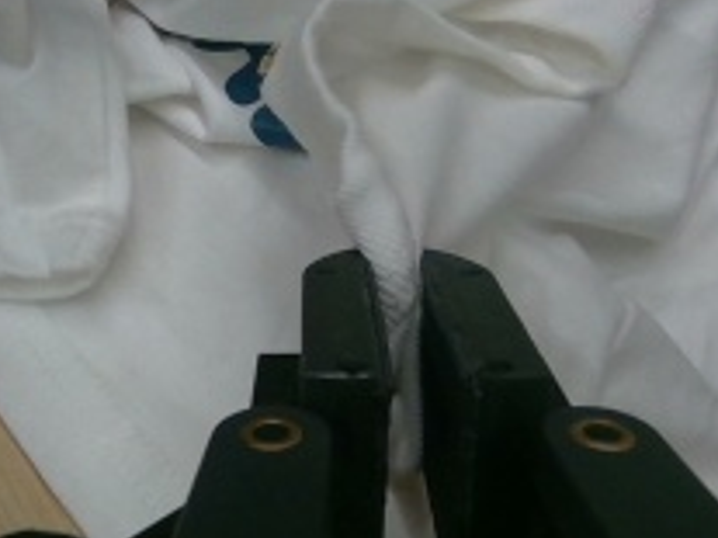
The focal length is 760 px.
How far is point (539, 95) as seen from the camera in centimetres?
14.2

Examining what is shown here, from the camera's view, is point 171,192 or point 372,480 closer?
point 372,480

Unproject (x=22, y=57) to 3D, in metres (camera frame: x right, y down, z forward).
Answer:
(-0.079, -0.050, 0.173)

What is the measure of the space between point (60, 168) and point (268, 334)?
2.34 inches

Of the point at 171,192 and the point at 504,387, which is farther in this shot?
the point at 171,192

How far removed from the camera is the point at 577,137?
0.147 meters

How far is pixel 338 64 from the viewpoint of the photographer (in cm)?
13.9

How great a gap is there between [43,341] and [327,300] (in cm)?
9.7

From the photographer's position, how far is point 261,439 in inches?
2.76

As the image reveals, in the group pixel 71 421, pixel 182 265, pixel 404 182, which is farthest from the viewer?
pixel 182 265

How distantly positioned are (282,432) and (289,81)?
0.081 metres

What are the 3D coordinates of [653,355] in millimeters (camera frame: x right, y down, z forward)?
(60, 18, 158)

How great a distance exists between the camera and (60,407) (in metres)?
0.155

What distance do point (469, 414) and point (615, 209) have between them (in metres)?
0.096

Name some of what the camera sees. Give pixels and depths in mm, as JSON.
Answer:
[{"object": "white shirt", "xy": [494, 109], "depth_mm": 140}]

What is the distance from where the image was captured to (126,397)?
15.7 centimetres

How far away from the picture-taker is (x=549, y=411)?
0.075 meters

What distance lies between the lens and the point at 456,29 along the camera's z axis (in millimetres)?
140
